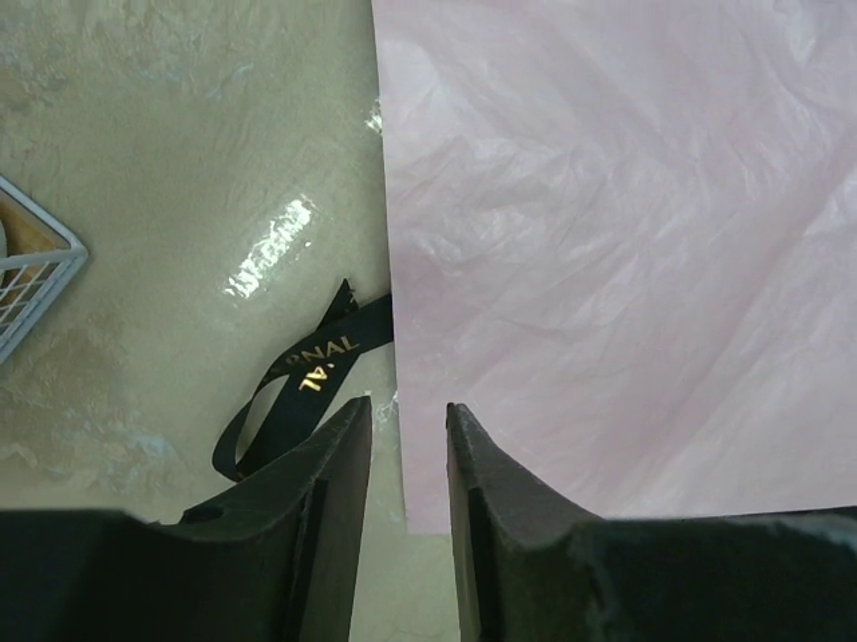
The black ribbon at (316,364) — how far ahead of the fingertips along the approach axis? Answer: Around 3.1 inches
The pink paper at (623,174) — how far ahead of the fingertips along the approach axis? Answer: Around 5.1 inches
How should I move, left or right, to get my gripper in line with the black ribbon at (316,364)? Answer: Left
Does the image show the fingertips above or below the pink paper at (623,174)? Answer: Below
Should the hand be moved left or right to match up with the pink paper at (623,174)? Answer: Right
